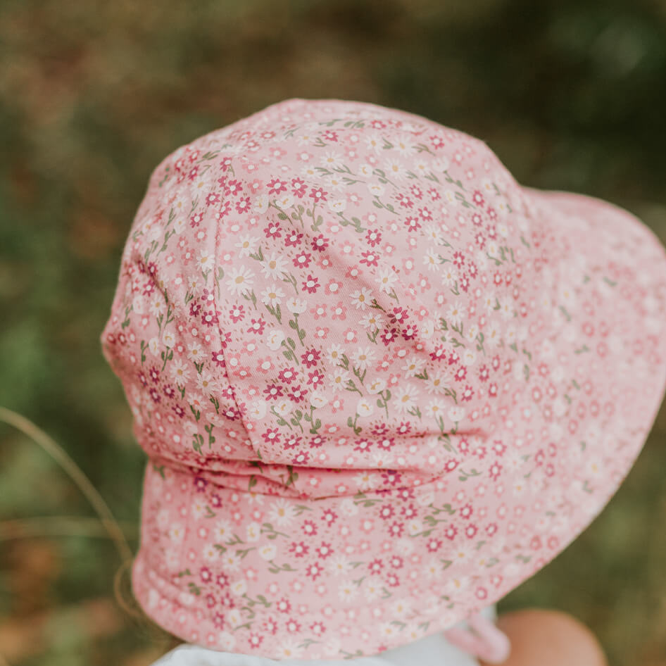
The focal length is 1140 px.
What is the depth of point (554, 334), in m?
0.447
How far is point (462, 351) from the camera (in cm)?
39.9
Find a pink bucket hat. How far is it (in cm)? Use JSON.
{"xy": [370, 378], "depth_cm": 38.9}
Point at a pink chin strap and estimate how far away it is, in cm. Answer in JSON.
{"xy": [481, 639], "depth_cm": 45.2}
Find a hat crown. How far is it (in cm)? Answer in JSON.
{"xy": [331, 274], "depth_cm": 38.1}
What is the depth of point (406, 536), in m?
0.407
